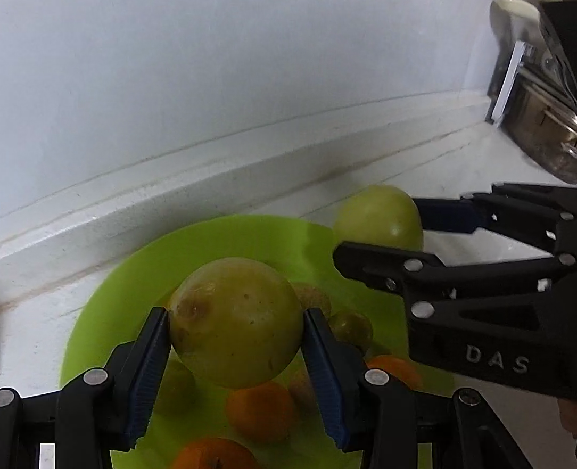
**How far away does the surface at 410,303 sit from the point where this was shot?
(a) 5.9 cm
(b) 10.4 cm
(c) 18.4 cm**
b

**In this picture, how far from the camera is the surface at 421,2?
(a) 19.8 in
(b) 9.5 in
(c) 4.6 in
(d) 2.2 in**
b

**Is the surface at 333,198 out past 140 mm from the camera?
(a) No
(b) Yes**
b

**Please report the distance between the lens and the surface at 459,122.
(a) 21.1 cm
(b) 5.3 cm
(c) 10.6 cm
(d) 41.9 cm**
d

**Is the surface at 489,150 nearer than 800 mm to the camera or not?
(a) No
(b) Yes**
b

